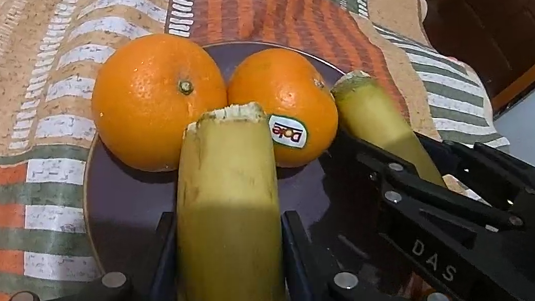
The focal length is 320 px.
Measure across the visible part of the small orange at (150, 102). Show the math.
True size ~ 6.4 cm
Edge pixels: (111, 151), (197, 44)
Apparent size = sqrt((197 - 111)**2 + (151 - 44)**2) = 137 px
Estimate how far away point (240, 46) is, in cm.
20.1
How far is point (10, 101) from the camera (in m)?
0.164
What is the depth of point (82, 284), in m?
0.127
